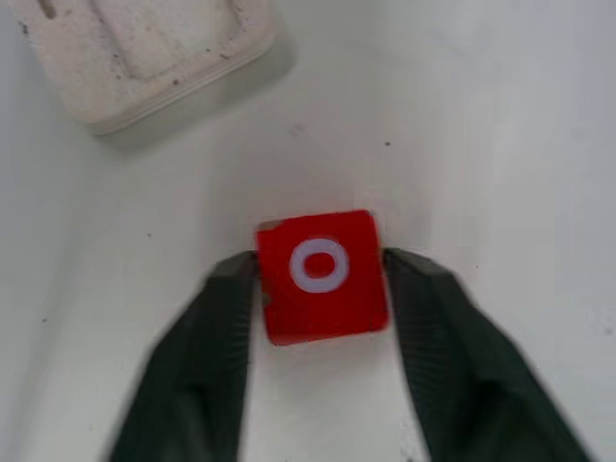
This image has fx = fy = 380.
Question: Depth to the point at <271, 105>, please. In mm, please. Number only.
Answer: 108

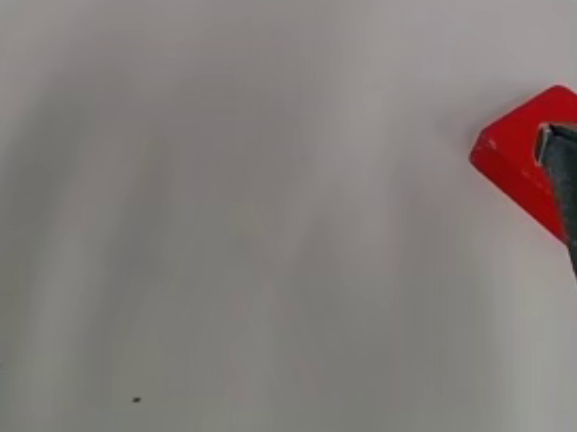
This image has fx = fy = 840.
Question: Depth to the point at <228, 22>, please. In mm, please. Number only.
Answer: 210

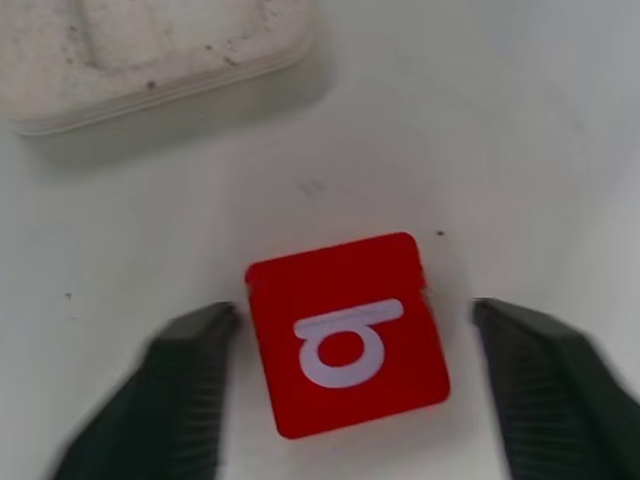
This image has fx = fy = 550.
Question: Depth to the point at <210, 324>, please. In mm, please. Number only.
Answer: 90

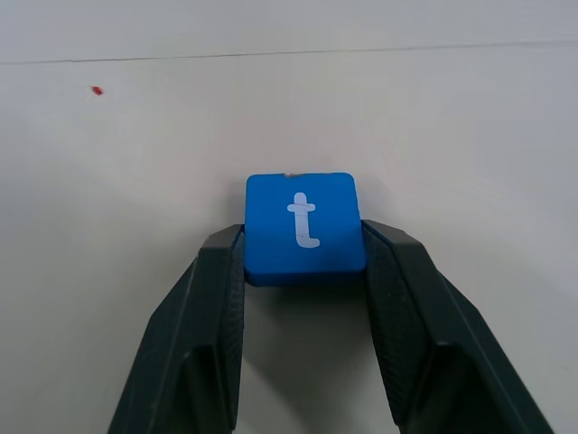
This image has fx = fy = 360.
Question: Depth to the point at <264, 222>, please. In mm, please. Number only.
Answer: 96

